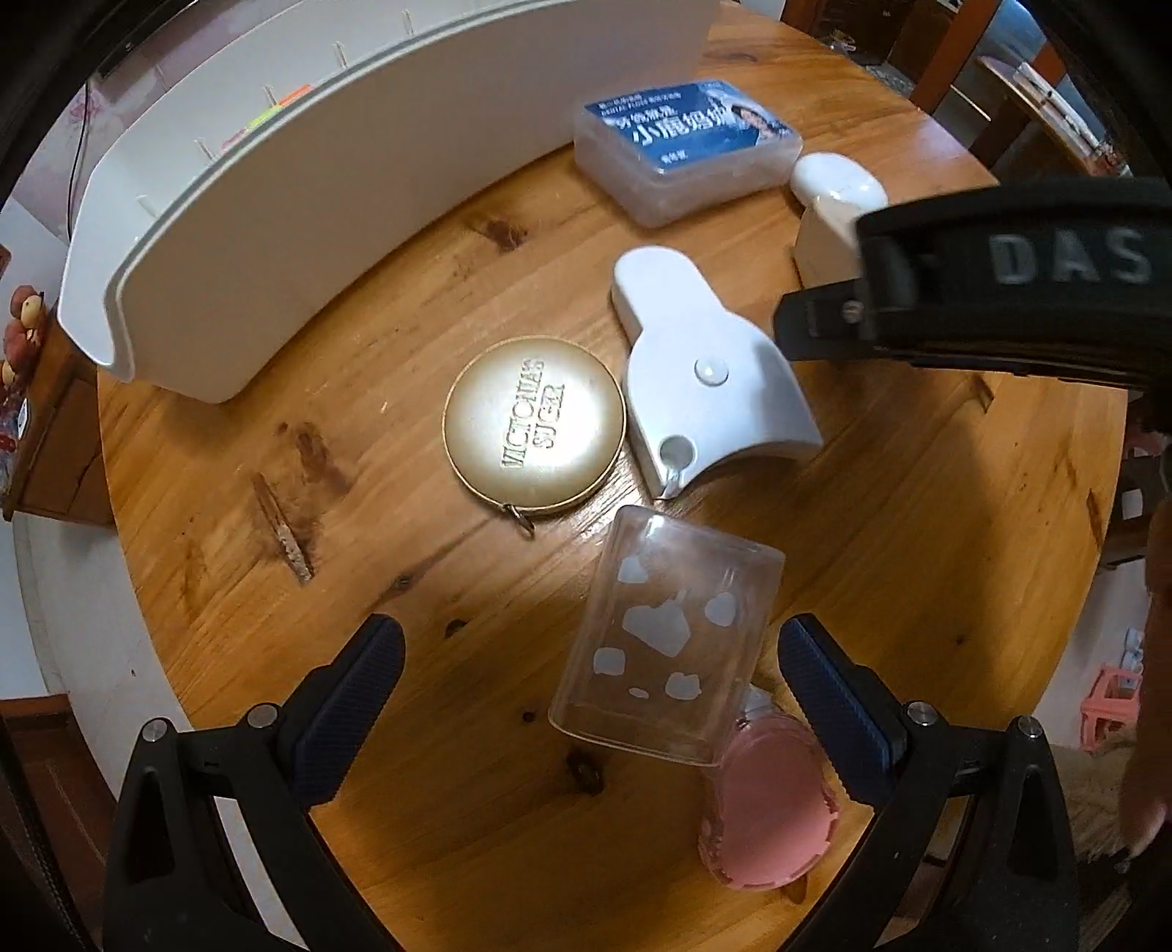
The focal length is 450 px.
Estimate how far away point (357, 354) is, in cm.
13.6
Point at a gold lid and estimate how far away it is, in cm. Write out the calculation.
Pixel: (535, 418)
Edges: (491, 503), (576, 345)
Apparent size = √((576 − 491)² + (503 − 345)²) = 179 px
Physical size ≈ 5.0 cm
Distance from the camera = focal length × physical size / apparent size = 450 × 5.0 / 179 = 12.6 cm
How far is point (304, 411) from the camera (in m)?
0.132
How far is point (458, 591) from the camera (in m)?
0.122
